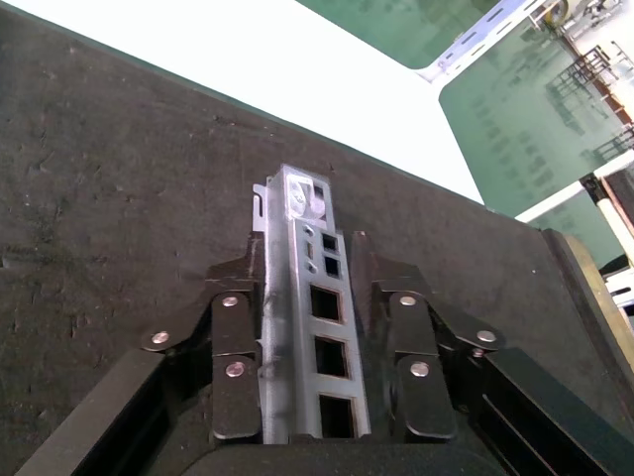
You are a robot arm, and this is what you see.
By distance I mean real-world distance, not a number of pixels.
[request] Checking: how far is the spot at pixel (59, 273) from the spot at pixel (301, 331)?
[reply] 7.8 centimeters
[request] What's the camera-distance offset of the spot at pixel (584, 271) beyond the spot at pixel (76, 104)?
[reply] 22.9 centimeters
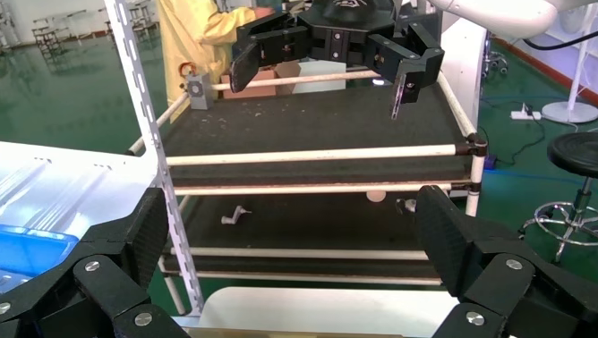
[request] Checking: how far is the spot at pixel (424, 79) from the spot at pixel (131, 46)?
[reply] 43.2 centimeters
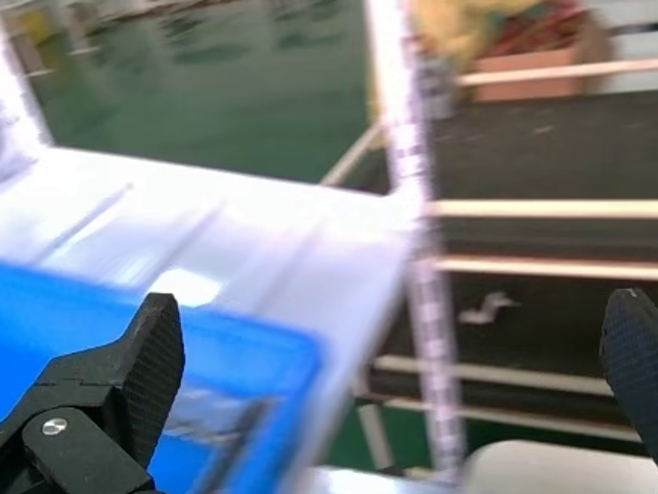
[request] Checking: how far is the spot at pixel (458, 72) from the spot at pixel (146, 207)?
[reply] 119.9 centimeters
